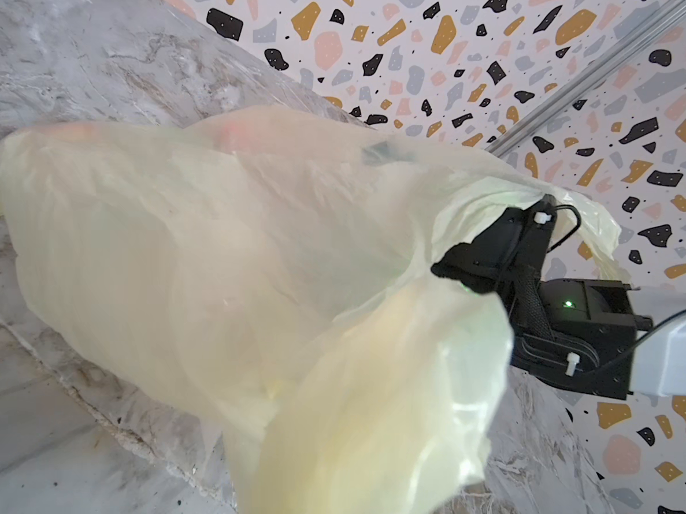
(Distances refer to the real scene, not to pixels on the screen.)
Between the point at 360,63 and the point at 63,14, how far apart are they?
47.2 centimetres

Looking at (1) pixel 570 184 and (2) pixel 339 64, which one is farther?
(1) pixel 570 184

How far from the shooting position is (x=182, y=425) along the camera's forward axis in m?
0.257

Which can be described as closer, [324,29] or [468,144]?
[324,29]

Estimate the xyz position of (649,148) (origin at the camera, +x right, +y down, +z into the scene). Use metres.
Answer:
(0.552, -0.187, 0.802)

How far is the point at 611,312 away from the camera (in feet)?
0.976

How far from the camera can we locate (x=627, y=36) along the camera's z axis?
32.33 inches

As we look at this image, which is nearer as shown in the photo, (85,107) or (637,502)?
(85,107)

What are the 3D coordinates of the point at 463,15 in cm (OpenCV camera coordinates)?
(19.5, -37.8, 68.8)

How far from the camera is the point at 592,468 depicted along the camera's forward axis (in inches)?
27.84

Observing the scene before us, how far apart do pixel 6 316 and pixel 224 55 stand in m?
0.439

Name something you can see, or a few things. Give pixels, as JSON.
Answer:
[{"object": "bag", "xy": [220, 269]}]

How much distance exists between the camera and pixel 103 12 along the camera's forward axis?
1.298 ft

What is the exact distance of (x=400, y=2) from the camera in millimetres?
635

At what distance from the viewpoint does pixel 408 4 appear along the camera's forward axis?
25.25 inches

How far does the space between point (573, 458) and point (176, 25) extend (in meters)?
0.843

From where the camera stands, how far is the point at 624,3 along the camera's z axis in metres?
0.759

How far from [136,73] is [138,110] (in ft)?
0.178
